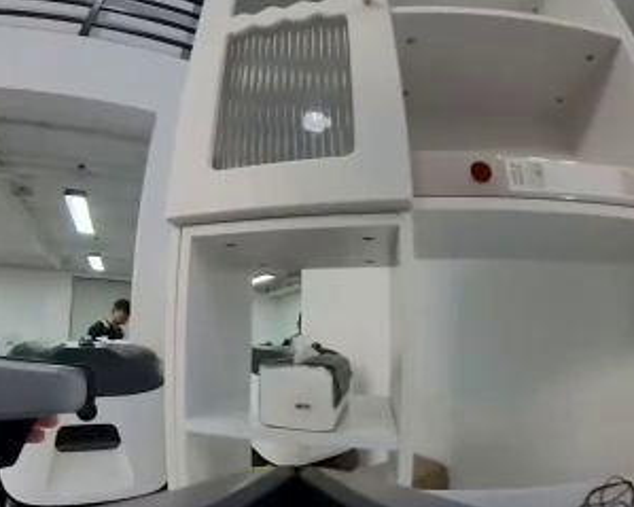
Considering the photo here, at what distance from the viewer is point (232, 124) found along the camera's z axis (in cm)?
41.6

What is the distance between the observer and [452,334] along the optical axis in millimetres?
990

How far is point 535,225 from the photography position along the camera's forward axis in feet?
1.214

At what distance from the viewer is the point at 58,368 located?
12.6 centimetres

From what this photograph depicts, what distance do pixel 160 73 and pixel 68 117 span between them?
617 mm

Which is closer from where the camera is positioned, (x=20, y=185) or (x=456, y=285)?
(x=456, y=285)

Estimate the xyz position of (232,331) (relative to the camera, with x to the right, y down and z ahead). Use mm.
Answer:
(-138, 125, 496)

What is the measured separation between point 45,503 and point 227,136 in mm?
943

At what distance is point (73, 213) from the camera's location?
2825mm

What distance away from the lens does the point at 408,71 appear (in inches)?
21.31

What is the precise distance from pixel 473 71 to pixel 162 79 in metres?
1.867

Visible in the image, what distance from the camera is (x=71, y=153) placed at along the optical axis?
2.327 m

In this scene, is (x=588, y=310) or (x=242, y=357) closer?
(x=242, y=357)

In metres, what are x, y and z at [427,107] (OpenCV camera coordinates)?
(0.220, -0.298, 0.623)

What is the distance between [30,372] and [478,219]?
0.430 metres

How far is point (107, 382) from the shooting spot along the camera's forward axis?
2.290 feet

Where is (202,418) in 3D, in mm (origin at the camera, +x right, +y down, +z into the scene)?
(-140, 199, 340)

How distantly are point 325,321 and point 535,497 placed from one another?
3.677 ft

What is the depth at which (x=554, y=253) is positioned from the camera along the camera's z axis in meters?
0.485

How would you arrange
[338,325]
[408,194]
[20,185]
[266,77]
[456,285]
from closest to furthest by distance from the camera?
[408,194], [266,77], [456,285], [338,325], [20,185]

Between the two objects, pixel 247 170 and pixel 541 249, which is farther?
pixel 541 249

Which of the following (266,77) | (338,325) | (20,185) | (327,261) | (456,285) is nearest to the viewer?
(266,77)

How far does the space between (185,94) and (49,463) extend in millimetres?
877
